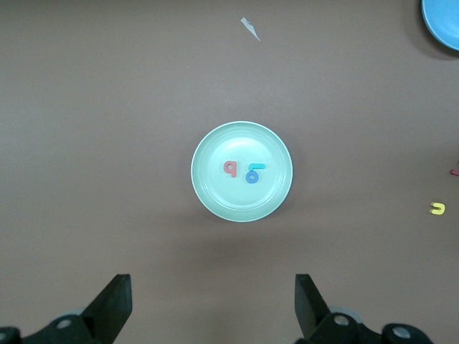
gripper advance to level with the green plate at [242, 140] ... 398 mm
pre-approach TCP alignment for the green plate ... Right: 30 mm; up: 97 mm
